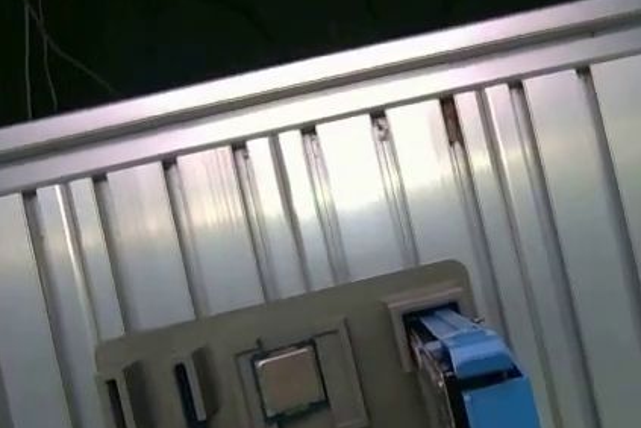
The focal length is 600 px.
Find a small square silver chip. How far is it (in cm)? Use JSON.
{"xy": [290, 378], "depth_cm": 31.6}
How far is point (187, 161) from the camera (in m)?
0.336
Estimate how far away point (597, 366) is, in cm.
33.8
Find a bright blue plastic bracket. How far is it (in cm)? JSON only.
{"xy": [487, 396], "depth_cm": 17.6}
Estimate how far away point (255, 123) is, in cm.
33.6
